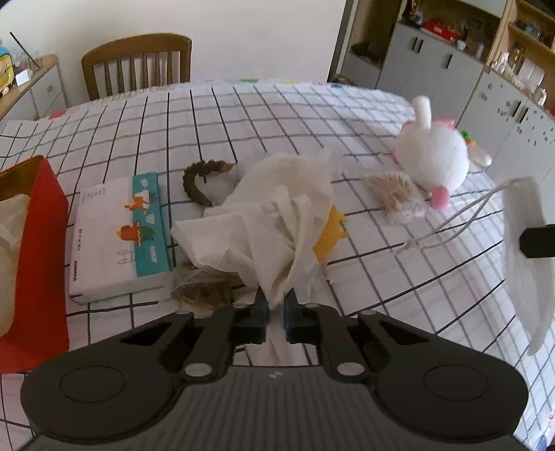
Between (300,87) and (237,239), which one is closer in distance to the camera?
(237,239)

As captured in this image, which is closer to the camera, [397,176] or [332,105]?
[397,176]

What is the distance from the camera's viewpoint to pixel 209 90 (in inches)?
15.43

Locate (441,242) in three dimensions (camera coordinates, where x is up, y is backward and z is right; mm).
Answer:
(-12, -248, 187)

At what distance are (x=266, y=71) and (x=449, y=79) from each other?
1.555 m

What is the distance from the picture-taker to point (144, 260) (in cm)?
16.8

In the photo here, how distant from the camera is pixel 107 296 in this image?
16.0 centimetres

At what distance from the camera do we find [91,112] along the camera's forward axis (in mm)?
324

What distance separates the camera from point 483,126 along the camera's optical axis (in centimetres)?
133.4

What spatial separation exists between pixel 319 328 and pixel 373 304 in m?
0.124

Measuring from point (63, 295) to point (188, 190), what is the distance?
151 millimetres

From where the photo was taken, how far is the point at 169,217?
0.722ft

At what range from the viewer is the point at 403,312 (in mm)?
192

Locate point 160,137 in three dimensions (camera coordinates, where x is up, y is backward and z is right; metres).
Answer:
(0.120, -0.294, -0.146)

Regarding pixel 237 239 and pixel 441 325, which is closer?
pixel 237 239

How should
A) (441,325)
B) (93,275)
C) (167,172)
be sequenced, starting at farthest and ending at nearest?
(167,172), (441,325), (93,275)

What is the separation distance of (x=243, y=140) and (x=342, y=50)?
296.9 cm

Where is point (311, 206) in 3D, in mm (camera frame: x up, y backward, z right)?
(17, -178, 25)

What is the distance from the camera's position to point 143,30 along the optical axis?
68.3cm

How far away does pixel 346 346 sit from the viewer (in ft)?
0.234

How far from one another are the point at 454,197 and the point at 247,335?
35.6 cm

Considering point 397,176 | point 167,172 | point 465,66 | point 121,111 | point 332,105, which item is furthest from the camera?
point 465,66

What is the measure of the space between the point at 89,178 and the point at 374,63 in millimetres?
2822
